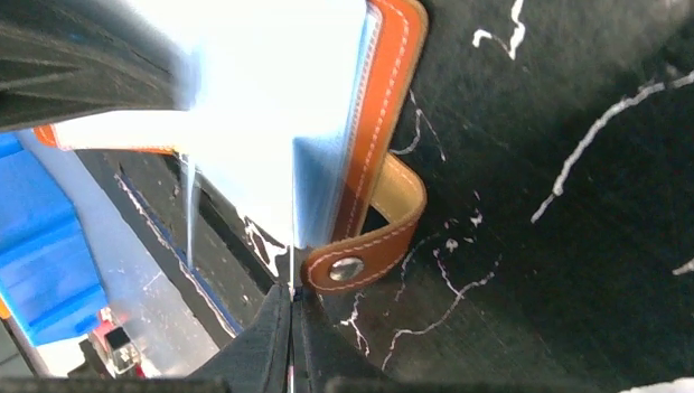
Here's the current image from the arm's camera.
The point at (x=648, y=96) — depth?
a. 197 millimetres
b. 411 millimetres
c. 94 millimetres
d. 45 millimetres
c.
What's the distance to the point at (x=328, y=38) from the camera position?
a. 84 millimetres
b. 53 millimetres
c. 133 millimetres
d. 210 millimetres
c.
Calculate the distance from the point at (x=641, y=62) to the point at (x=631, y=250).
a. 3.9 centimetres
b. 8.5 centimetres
a.
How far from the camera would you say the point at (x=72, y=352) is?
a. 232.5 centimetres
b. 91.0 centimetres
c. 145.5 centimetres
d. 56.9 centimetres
b.
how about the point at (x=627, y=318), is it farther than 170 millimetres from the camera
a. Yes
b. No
b.
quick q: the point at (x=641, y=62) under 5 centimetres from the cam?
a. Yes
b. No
b.
